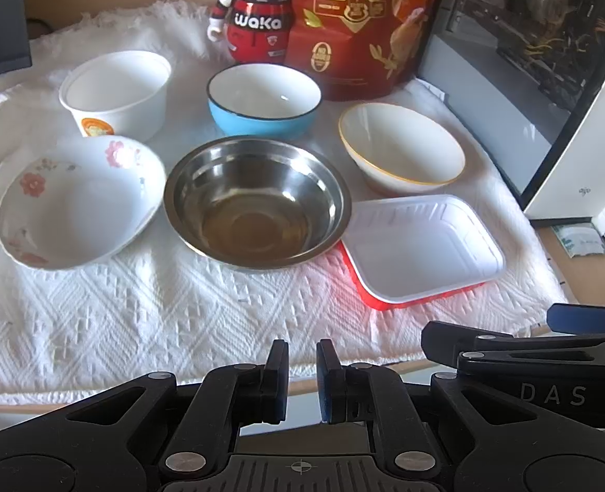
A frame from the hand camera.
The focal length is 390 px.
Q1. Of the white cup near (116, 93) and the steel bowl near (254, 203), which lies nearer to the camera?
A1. The steel bowl.

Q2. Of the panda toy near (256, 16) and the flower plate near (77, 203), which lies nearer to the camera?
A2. The flower plate.

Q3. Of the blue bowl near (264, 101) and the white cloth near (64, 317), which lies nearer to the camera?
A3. The white cloth.

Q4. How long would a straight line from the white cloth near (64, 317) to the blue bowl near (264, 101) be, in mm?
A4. 365 mm.

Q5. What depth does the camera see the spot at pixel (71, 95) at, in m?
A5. 0.41 m.

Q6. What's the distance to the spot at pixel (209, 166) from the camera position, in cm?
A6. 38 cm.

